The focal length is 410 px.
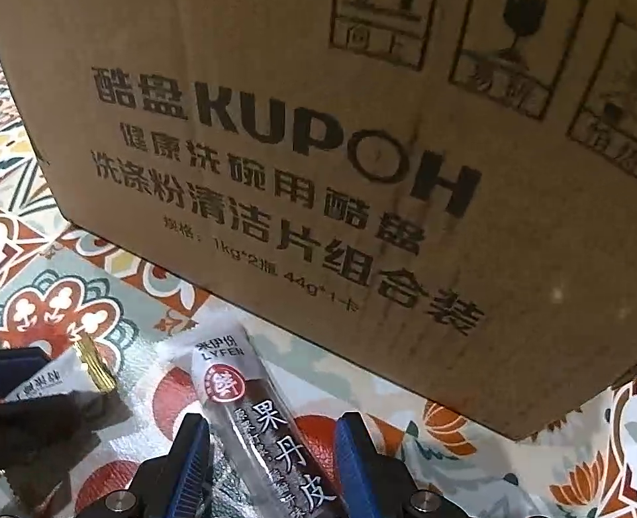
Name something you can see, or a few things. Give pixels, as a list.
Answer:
- long clear-and-white fruit-leather packet [276,455]

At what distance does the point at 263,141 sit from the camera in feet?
0.30

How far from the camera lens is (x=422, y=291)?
102mm

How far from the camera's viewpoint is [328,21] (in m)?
0.06

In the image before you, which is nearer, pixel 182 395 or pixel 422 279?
pixel 422 279

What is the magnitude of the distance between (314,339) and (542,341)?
8.2cm

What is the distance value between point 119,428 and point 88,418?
1.2cm

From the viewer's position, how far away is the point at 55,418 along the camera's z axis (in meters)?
0.10

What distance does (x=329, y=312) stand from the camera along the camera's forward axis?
0.13 m

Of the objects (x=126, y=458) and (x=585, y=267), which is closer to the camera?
(x=585, y=267)

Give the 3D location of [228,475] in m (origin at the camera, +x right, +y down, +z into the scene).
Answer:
(-0.028, 0.069, 0.116)

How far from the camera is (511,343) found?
98mm

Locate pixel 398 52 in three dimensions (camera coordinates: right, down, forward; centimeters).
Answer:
(1.4, -3.6, 6.4)

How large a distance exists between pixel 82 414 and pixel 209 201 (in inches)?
3.18

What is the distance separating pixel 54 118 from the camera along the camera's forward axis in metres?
0.12

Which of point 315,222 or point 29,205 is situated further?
point 29,205

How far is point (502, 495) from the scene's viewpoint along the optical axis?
0.12 metres

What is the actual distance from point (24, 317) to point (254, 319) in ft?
0.34
